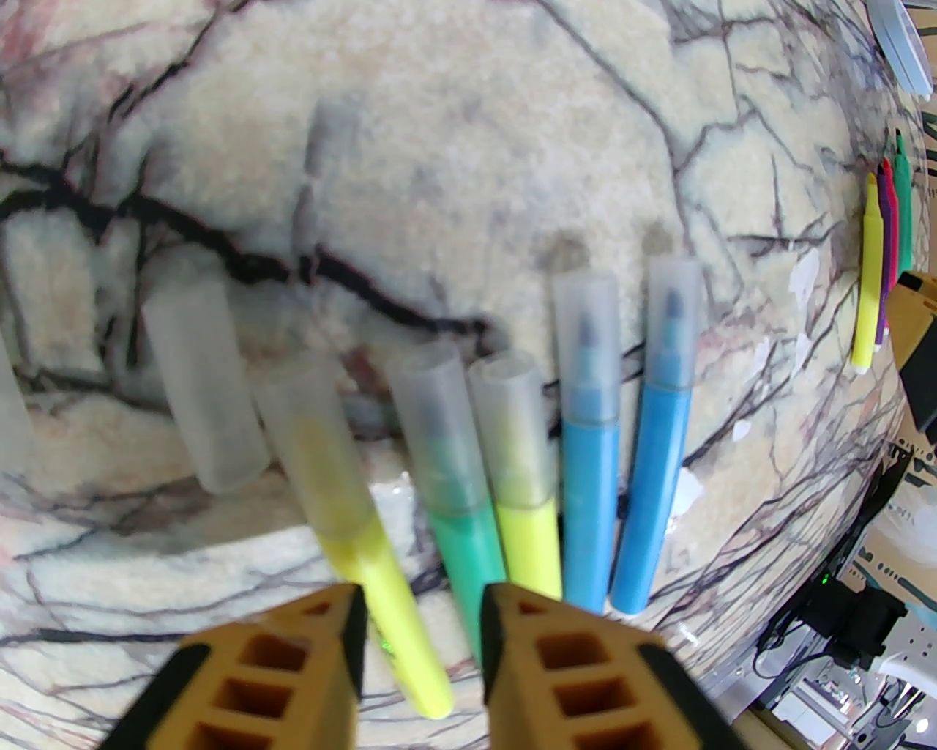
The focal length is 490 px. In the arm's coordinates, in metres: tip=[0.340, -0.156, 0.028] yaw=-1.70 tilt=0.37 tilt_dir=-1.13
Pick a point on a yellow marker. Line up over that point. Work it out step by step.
Yellow marker: pixel (381, 579)
Where the gripper would land: (384, 555)
Error right in the image ≈ -0.001 m
Error up in the image ≈ -0.007 m
Image right, in the arm's axes = (cos(yaw), sin(yaw)) = (cos(-1.70), sin(-1.70)) = (-0.129, -0.992)
Image up, in the arm's axes = (-sin(yaw), cos(yaw)) = (0.992, -0.129)
Move = error right * image right + error up * image up = -0.001 * (-0.129, -0.992) + (-0.007) * (0.992, -0.129) = (-0.007, 0.002) m
New position = tip + move = (0.340, -0.156) + (-0.007, 0.002) = (0.333, -0.154) m
Distance to move = sqrt((-0.007)^2 + 0.002^2) = 0.007 m
Already lined up (within 0.02 m)? 0.007 < 0.02, so yes
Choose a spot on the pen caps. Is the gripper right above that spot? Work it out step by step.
Pen caps: pixel (585, 345)
Where the gripper would land: (384, 555)
Error right in the image ≈ 0.050 m
Error up in the image ≈ 0.043 m
Image right, in the arm's axes = (cos(yaw), sin(yaw)) = (cos(-1.70), sin(-1.70)) = (-0.129, -0.992)
Image up, in the arm's axes = (-sin(yaw), cos(yaw)) = (0.992, -0.129)
Move = error right * image right + error up * image up = 0.050 * (-0.129, -0.992) + 0.043 * (0.992, -0.129) = (0.036, -0.055) m
New position = tip + move = (0.340, -0.156) + (0.036, -0.055) = (0.376, -0.211) m
Distance to move = sqrt(0.036^2 + (-0.055)^2) = 0.066 m
Lined up (within 0.02 m)? 0.066 >= 0.02, so no
